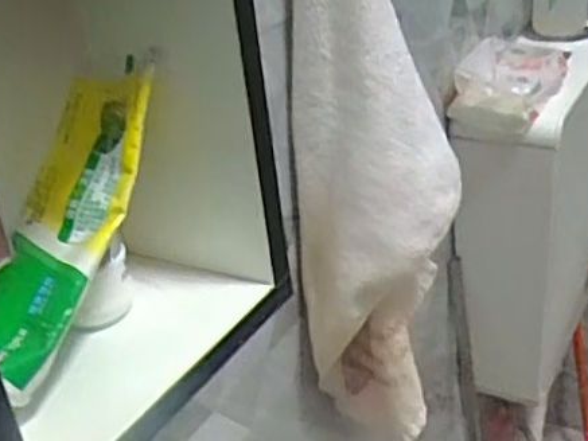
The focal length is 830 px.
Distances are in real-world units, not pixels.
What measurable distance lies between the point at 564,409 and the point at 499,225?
89.8 centimetres

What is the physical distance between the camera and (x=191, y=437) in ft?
1.958

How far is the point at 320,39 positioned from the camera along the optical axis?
1.958 ft

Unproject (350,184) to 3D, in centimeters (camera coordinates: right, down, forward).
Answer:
(4.2, -2.6, 61.4)

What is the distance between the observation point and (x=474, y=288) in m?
1.045

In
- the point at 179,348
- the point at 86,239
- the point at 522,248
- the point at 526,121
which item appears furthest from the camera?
the point at 522,248

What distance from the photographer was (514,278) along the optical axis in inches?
42.21

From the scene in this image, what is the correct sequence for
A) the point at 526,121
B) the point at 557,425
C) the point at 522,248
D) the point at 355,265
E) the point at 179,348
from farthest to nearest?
the point at 557,425
the point at 522,248
the point at 526,121
the point at 355,265
the point at 179,348

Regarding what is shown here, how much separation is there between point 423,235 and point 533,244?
46.7 cm

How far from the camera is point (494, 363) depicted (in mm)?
1119

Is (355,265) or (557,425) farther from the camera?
(557,425)

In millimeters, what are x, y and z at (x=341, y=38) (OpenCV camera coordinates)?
(33, -129, 591)

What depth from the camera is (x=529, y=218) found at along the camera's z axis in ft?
3.363

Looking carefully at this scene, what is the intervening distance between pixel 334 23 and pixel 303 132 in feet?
0.274

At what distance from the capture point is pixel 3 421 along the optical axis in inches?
11.66

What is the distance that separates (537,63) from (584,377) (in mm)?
903

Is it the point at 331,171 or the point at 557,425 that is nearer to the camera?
the point at 331,171

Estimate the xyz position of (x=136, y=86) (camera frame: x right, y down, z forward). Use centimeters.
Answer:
(-7.8, -6.6, 41.3)

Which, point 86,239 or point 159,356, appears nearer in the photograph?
point 86,239

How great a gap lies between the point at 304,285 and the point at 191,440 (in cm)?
15.8

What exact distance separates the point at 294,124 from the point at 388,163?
78mm

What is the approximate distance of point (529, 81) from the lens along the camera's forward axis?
883 millimetres

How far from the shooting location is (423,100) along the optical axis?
630 mm
